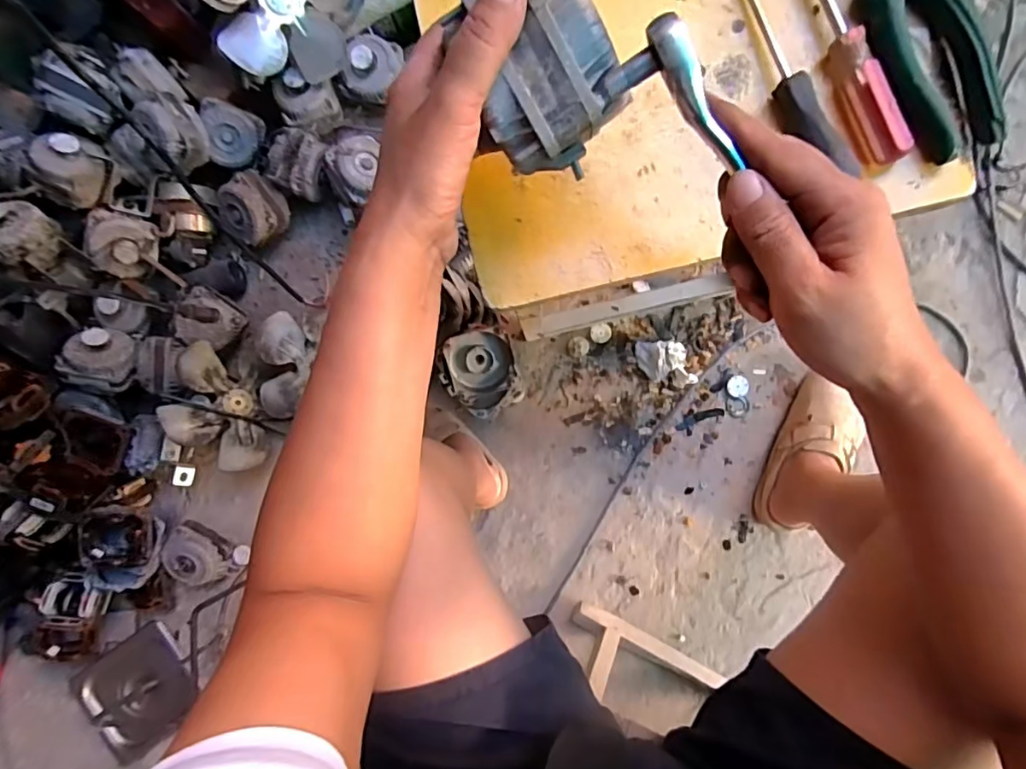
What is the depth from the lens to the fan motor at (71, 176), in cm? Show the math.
Edges: (26, 169), (115, 169)
Physical size across the line of sight ≈ 12.0 cm
Size in the image = 115 - 26 = 89 px
Focal length ≈ 550 px
Distance from the camera = focal length × physical size / size in the image = 550 × 12.0 / 89 = 74.2 cm
